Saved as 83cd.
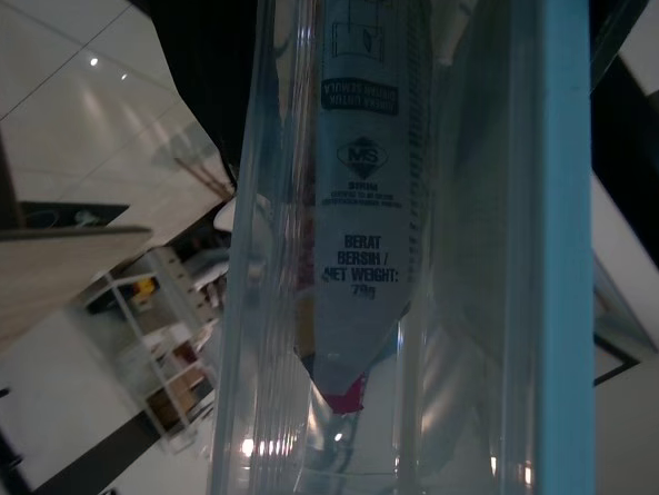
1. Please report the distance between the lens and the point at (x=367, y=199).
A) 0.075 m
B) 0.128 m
A) 0.075 m
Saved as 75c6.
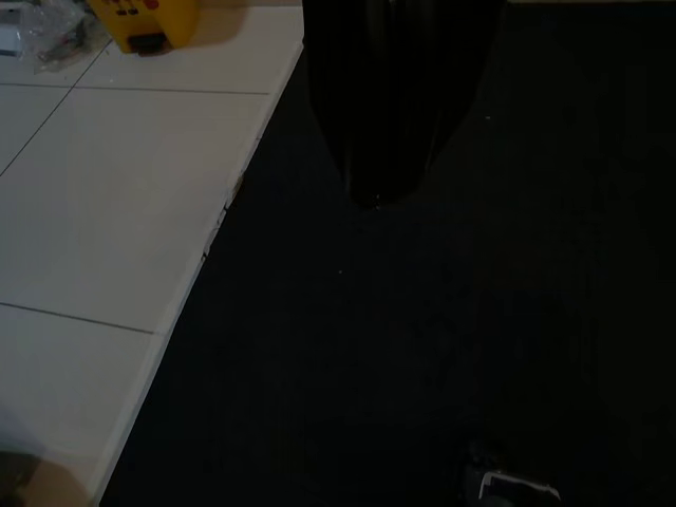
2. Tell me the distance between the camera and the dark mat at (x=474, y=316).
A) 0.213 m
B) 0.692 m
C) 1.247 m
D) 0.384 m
D) 0.384 m
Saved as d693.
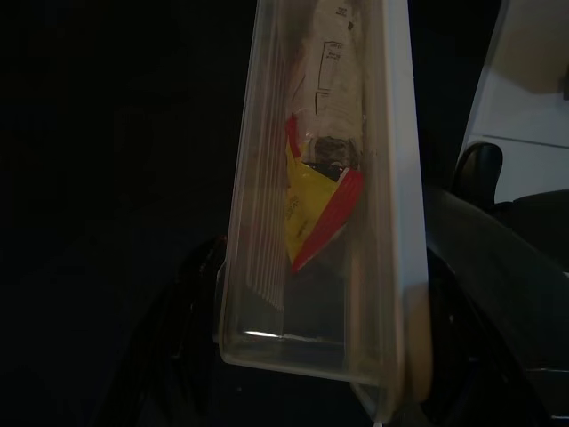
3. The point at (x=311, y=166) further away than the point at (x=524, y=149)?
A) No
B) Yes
A) No
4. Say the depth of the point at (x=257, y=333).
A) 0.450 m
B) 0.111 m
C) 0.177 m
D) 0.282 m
B) 0.111 m
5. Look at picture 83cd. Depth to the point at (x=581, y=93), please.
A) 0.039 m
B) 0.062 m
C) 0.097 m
B) 0.062 m
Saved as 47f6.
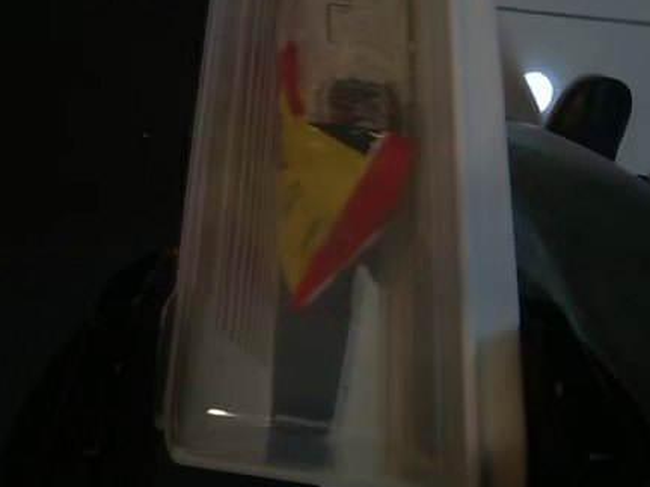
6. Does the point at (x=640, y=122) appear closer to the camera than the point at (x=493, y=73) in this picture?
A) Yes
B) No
B) No
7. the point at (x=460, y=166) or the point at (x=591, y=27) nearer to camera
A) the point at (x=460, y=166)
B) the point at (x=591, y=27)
A) the point at (x=460, y=166)
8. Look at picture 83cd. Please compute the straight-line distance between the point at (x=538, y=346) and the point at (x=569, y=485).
0.021 m
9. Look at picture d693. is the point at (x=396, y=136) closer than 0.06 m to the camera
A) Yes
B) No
B) No
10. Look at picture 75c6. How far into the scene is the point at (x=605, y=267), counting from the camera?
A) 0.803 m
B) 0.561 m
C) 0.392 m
C) 0.392 m
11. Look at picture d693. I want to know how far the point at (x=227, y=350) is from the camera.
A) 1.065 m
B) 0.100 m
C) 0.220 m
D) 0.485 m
B) 0.100 m
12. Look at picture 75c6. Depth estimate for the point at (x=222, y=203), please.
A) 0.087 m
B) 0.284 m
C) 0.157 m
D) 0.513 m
D) 0.513 m
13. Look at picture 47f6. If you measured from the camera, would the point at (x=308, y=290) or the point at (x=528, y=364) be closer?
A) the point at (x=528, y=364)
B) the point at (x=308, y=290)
A) the point at (x=528, y=364)
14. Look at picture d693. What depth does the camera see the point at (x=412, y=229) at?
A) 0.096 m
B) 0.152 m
A) 0.096 m
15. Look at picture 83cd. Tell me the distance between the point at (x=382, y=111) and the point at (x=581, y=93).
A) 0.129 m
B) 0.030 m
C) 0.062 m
B) 0.030 m
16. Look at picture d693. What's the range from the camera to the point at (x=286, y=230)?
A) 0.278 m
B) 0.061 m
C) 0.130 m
C) 0.130 m
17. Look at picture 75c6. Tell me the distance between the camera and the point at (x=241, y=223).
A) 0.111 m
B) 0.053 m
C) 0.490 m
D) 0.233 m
C) 0.490 m
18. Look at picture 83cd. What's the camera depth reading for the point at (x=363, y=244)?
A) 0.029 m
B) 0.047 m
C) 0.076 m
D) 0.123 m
C) 0.076 m
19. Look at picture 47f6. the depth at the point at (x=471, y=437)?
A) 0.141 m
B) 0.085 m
B) 0.085 m
